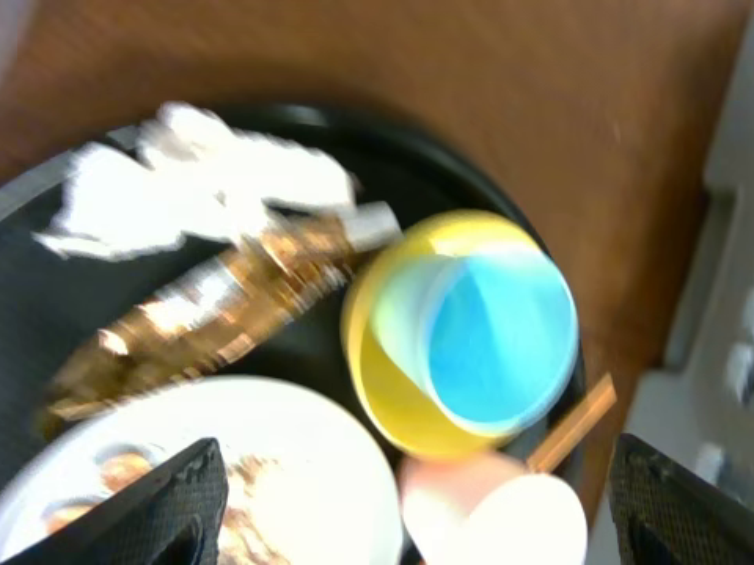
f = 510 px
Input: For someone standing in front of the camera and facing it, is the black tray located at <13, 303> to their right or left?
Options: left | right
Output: right
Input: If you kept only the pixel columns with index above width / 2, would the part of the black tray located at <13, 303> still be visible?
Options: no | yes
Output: no
